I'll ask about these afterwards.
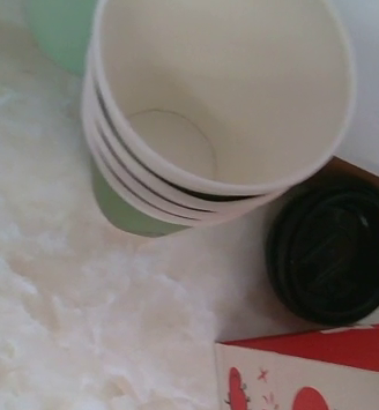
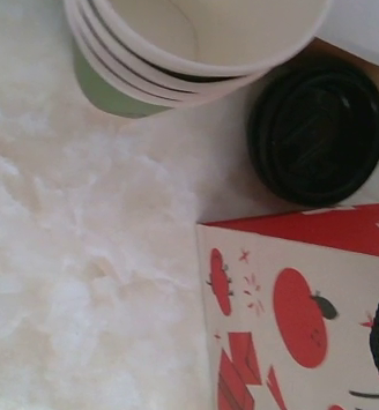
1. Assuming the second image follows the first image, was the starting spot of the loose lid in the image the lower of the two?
yes
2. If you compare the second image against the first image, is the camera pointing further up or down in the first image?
up
